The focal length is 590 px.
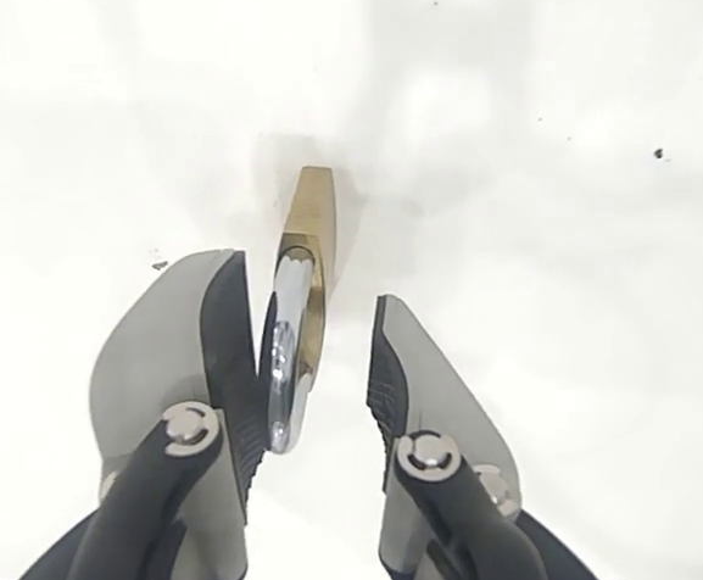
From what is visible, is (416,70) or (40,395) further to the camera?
(40,395)

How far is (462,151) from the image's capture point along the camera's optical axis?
0.142 m

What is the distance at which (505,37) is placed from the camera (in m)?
0.126

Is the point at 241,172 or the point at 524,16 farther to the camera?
the point at 241,172

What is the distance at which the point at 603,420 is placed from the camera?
0.630 feet

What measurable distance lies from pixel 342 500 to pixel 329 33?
0.170 m

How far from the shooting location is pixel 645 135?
0.137 meters

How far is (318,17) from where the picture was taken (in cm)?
12.6

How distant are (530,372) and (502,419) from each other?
22mm

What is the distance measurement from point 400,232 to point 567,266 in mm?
46

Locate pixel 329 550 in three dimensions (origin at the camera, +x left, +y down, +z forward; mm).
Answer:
(9, 114, 249)

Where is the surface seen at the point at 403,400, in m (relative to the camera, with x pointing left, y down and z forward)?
(-0.009, 0.019, 0.099)

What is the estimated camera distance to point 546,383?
0.603 feet

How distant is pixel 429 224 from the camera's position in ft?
0.505

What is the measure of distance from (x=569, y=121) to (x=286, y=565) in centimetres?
22.1

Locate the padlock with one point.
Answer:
(306, 221)

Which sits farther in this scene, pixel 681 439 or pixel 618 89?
pixel 681 439

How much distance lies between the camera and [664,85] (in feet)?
0.429
